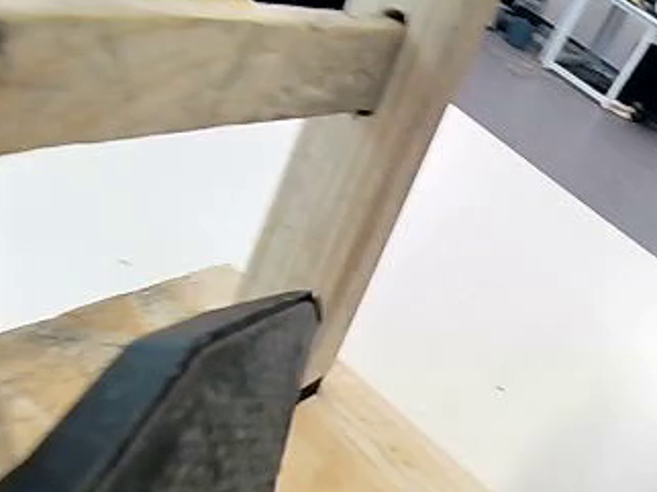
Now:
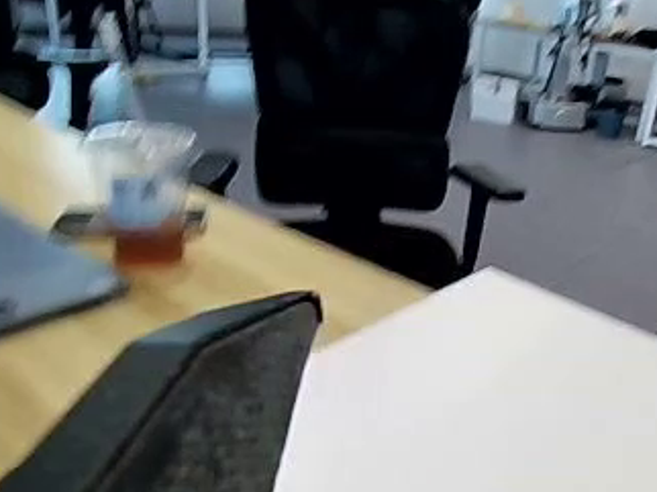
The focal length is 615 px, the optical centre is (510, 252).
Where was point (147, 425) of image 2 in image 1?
on the gripper
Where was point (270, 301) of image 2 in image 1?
on the gripper
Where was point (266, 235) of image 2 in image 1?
out of view
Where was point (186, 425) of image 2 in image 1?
on the gripper
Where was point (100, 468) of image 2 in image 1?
on the gripper
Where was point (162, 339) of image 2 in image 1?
on the gripper
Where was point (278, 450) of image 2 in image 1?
on the gripper
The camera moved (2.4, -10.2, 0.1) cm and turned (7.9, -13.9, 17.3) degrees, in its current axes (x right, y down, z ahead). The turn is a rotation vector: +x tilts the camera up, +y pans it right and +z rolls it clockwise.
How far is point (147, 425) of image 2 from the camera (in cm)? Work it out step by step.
In image 1: it moves with the camera, so can't triangulate
Depth: about 5.8 cm
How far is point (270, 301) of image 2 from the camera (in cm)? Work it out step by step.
In image 1: it moves with the camera, so can't triangulate
Depth: about 8.8 cm
